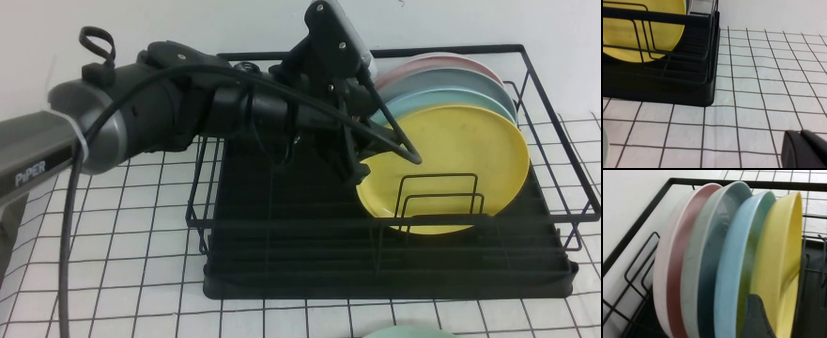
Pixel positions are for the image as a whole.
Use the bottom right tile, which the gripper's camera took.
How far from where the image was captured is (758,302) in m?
0.10

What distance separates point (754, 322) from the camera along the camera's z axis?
85 millimetres

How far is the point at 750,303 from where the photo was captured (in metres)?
0.10

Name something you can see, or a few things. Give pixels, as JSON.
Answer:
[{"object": "yellow plate", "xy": [781, 257]}, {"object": "light-blue plate", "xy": [732, 275]}]

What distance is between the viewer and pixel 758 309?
9.5 centimetres
